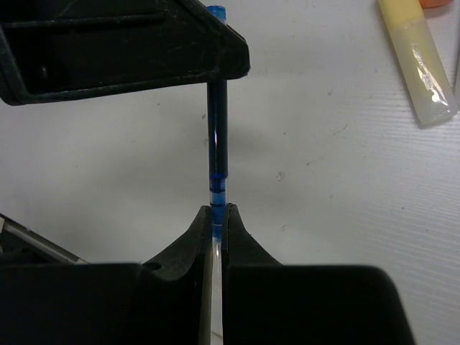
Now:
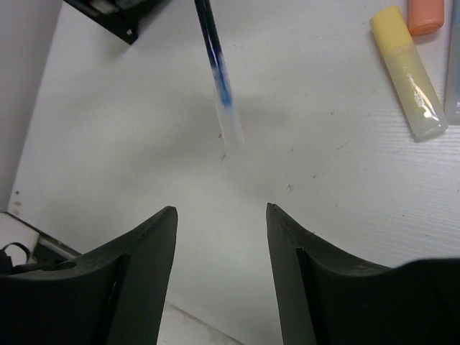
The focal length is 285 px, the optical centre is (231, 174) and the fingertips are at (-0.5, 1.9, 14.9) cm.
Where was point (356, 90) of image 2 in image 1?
[356, 68]
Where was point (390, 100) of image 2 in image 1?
[394, 81]
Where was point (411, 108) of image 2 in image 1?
[417, 90]
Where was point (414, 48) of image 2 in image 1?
[424, 22]
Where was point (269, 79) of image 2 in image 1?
[259, 54]
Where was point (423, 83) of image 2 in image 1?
[433, 62]
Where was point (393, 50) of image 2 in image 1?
[401, 24]
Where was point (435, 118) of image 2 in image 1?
[445, 103]
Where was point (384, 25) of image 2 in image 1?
out of view
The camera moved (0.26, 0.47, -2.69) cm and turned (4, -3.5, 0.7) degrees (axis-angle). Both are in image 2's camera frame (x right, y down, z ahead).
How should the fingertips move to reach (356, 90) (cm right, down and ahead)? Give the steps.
Same point in image 1: (356, 68)
Lens distortion: small
Corrected for the turn = (356, 68) rotated by (-4, 3.5, -0.7) degrees = (373, 86)
Shift in x = 373 - 356 = 17 px
Pixels from centre = 373 - 231 = 142 px
Depth = (focal length * move right - pixels from centre * move ahead) / shift = (285 * 0.26 - 142 * (-2.69)) / 17 = (74.1 - (-381.98)) / 17 = 456.08 / 17 = 26.8 cm
Right of the camera ≈ 11.9 cm
Down from the camera ≈ -8.0 cm
Offset = (right, down, depth) - fingertips = (11.9, -8.0, 26.8) - (-0.5, 1.9, 14.9) = (12.4, -9.9, 11.9) cm
Between the fingers? no
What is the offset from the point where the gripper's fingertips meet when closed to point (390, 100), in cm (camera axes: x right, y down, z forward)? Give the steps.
Same point in image 1: (394, 81)
Lens distortion: small
Corrected for the turn = (394, 81) rotated by (-4, 3.5, -0.7) degrees = (413, 97)
Shift in x = 413 - 390 = 23 px
Pixels from centre = 413 - 231 = 182 px
Depth = (focal length * move right - pixels from centre * move ahead) / shift = (285 * 0.26 - 182 * (-2.69)) / 23 = (74.1 - (-489.58)) / 23 = 563.68 / 23 = 24.5 cm
Right of the camera ≈ 13.9 cm
Down from the camera ≈ -6.5 cm
Offset = (right, down, depth) - fingertips = (13.9, -6.5, 24.5) - (-0.5, 1.9, 14.9) = (14.4, -8.4, 9.6) cm
Between the fingers? no
